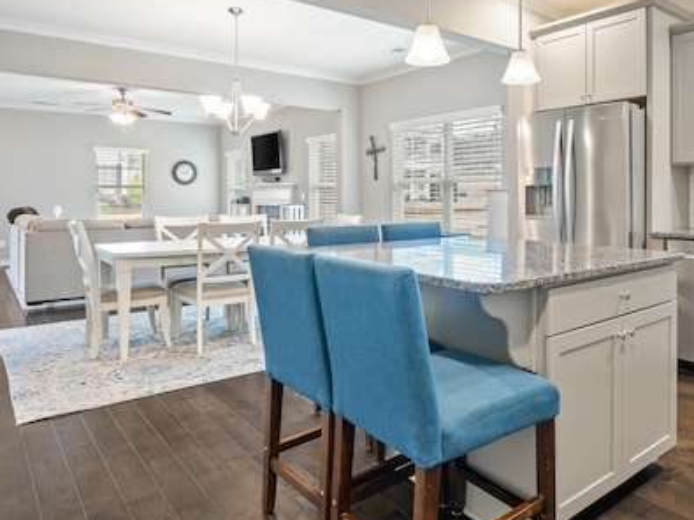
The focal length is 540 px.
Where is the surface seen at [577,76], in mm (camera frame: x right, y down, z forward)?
(1636, -1303, 3549)

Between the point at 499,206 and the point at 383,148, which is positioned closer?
the point at 499,206

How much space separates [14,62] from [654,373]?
17.6 feet

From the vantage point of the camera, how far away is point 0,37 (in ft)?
15.8

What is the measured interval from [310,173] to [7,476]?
6.06 metres

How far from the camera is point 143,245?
4.80m

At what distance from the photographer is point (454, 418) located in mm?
1409

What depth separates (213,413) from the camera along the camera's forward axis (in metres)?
3.10

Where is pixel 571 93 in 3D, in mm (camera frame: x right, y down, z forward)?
(1616, -1191, 3604)

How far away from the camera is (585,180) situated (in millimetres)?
3375

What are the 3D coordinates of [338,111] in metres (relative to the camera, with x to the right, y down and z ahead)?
(-0.09, -1.95, 6.98)

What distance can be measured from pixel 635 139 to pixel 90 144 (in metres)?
9.44

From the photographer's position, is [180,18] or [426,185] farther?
[426,185]

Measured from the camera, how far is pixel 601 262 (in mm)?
1784

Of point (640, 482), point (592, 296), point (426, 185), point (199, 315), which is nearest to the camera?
point (592, 296)

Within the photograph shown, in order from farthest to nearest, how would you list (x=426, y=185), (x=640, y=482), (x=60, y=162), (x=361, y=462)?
1. (x=60, y=162)
2. (x=426, y=185)
3. (x=361, y=462)
4. (x=640, y=482)

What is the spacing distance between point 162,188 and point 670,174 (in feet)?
31.0

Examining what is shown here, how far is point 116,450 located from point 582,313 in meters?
2.17

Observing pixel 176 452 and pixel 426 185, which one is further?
pixel 426 185

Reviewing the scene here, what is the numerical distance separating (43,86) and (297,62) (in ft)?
12.6

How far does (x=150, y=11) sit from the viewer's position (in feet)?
14.7

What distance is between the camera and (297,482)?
1.91 m

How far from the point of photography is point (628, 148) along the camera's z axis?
3.17m
